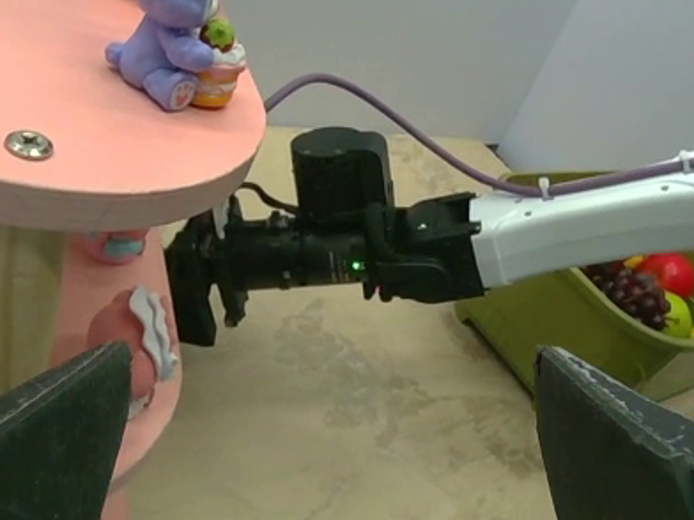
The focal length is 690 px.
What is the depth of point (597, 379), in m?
0.12
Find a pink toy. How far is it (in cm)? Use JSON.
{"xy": [133, 319], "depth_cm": 30.8}
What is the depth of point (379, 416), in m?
0.66
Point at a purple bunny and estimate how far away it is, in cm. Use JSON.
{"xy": [161, 61], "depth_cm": 24.8}
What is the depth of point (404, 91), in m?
1.12
